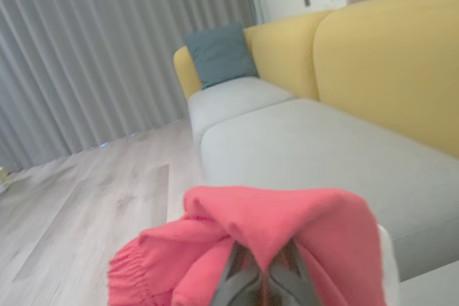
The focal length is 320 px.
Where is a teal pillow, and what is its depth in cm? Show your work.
Pixel: (223, 61)
Edge pixels: (193, 64), (247, 48)
Size in the image = sqrt((247 - 193)^2 + (64 - 48)^2) = 56 px
True size ≈ 43.8 cm
Distance = focal length * true size / size in the image = 320 * 43.8 / 56 = 250.3 cm
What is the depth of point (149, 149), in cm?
280.1
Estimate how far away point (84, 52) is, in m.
3.097
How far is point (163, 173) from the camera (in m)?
2.136
